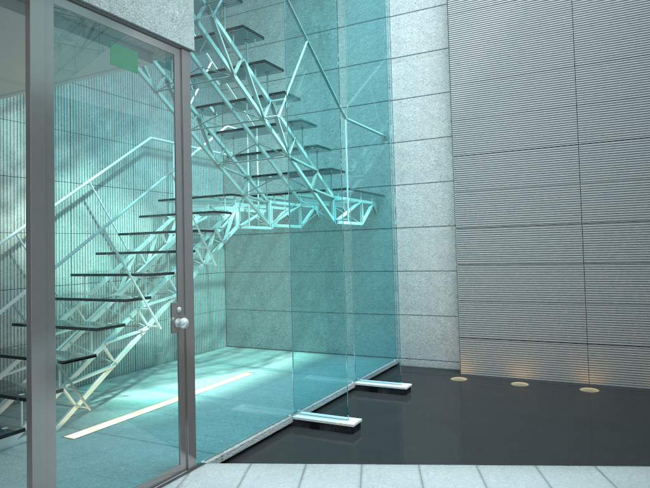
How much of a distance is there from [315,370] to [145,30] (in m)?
2.16

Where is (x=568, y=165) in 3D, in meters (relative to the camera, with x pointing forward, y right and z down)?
(4.44, 1.92, -0.47)

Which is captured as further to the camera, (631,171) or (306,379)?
(631,171)

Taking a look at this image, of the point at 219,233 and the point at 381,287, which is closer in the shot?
the point at 219,233

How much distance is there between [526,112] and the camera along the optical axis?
15.1 feet

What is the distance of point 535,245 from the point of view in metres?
4.54

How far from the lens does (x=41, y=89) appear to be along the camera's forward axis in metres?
2.07

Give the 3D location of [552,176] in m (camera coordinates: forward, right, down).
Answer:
(4.49, 1.82, -0.38)

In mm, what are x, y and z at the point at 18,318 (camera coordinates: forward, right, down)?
(4035, -2201, 670)

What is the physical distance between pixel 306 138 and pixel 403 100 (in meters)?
2.01

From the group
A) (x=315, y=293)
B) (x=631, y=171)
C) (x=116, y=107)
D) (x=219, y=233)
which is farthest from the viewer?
(x=631, y=171)

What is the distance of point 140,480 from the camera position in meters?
2.43

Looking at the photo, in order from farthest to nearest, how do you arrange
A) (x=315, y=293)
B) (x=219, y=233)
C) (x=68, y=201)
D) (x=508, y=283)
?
(x=508, y=283)
(x=315, y=293)
(x=219, y=233)
(x=68, y=201)

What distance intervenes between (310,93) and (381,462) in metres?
2.20

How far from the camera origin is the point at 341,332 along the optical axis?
343cm

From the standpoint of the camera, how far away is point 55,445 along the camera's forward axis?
2069 millimetres

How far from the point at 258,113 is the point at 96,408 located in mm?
1855

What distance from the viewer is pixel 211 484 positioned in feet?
8.26

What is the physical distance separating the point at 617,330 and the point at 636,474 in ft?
6.45

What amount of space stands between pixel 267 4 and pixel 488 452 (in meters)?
2.90

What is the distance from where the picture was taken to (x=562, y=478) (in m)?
2.48

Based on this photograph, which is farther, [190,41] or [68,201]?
[190,41]

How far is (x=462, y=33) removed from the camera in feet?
16.0
